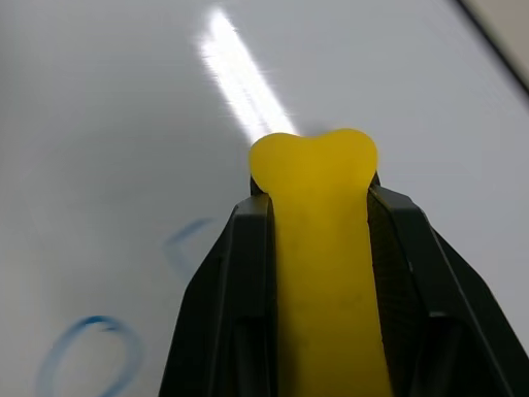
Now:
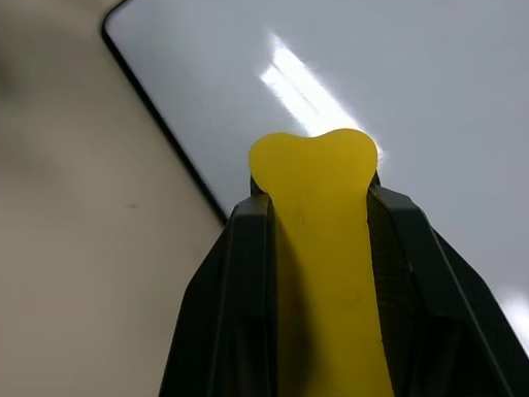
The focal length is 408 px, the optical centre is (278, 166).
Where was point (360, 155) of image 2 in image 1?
moved
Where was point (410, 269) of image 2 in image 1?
on the gripper
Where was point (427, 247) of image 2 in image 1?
on the gripper
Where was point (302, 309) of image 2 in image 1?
moved
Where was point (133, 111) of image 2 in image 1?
out of view
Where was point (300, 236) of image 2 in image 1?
moved
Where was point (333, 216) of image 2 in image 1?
moved
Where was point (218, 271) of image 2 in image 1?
on the gripper
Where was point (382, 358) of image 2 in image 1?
on the gripper
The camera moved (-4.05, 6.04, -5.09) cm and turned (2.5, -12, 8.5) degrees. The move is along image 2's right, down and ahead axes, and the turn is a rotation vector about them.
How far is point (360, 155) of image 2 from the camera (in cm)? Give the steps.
In image 1: it moved, so can't triangulate
Estimated depth ≈ 10.2 cm
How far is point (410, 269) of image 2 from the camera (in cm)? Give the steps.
In image 1: it moves with the camera, so can't triangulate
Estimated depth ≈ 6.7 cm
